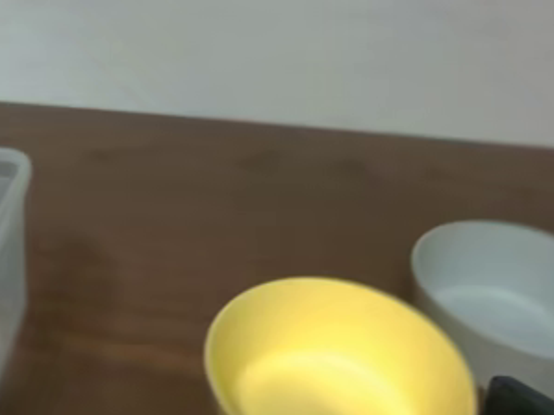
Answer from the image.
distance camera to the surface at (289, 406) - 30.9 centimetres.
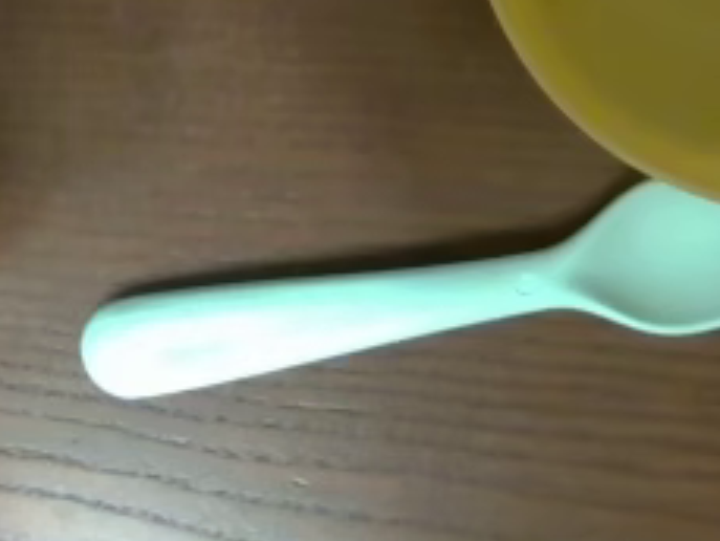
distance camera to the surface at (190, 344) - 22.1 centimetres.
